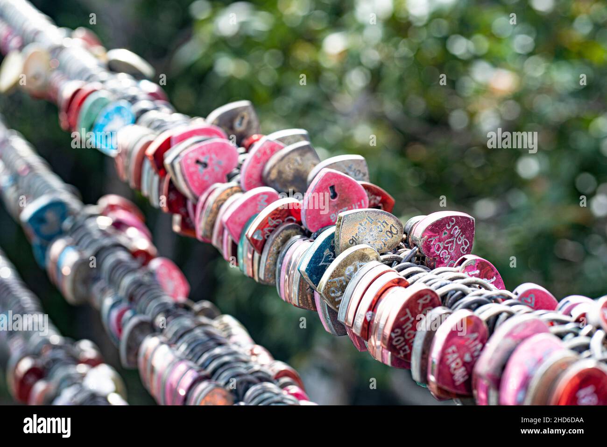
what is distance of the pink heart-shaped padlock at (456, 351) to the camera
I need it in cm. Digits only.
54.5
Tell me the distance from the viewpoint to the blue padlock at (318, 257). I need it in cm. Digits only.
61.9
